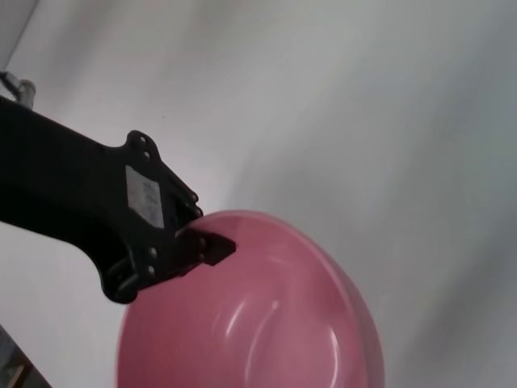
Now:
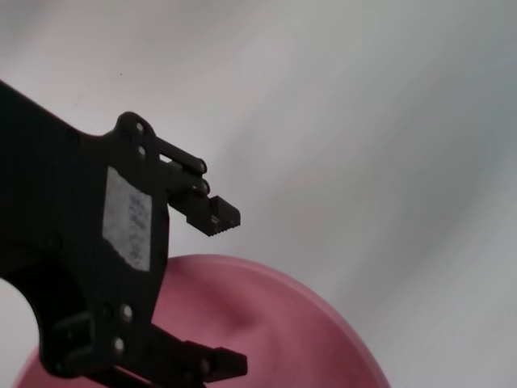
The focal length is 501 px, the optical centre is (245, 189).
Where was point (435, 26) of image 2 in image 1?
[395, 34]
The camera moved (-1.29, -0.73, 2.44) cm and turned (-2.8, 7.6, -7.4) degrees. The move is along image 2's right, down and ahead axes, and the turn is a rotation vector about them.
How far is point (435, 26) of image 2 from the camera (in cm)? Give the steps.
Same point in image 1: (395, 34)
Lens distortion: small
Corrected for the turn = (395, 34) rotated by (2.8, -7.6, 7.4) degrees = (347, 29)
Parallax in x = 347 - 435 = -88 px
Pixels from centre = 347 - 245 = 102 px
Depth = (focal length * move right - pixels from centre * move ahead) / parallax = (501 * (-1.29) - 102 * 2.44) / (-88) = (-646.29 - 248.88) / (-88) = -895.17 / (-88) = 10.2 cm
